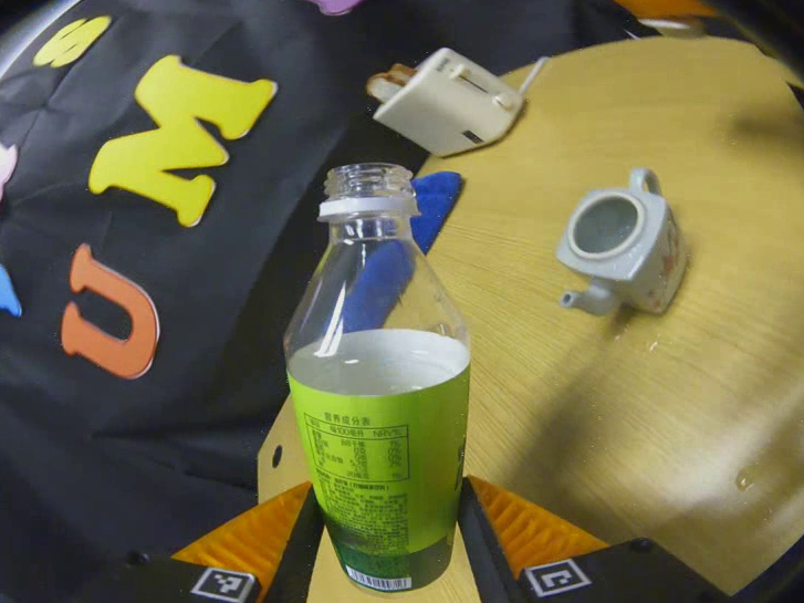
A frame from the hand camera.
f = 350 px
The bottle at (376, 336) is roughly 5.1 cm across.
Along the camera's viewing axis, the bottle at (376, 336) is 9.2 cm out.
